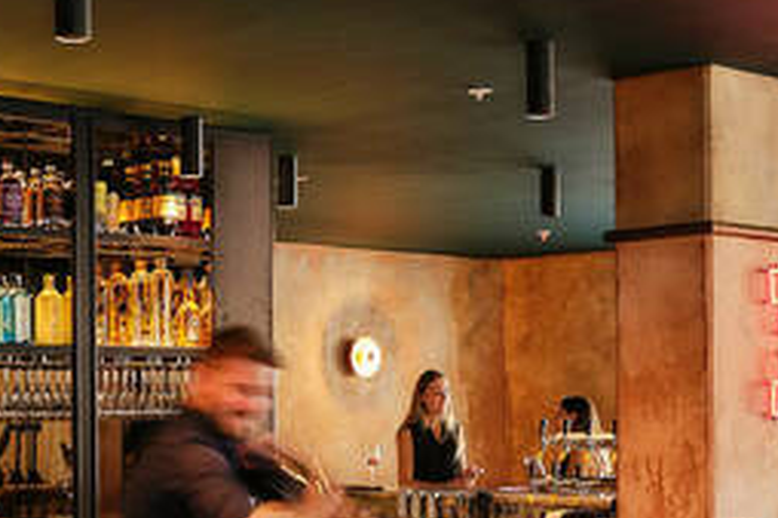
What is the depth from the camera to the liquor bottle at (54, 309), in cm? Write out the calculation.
Edge pixels: (51, 274), (52, 345)
True size parallel to the image plane: about 30.1 cm
Size in the image = sqrt((52 - 51)^2 + (345 - 274)^2) = 71 px
Focal length: about 1550 px
Distance = focal length * true size / size in the image = 1550 * 30.1 / 71 = 657.1 cm
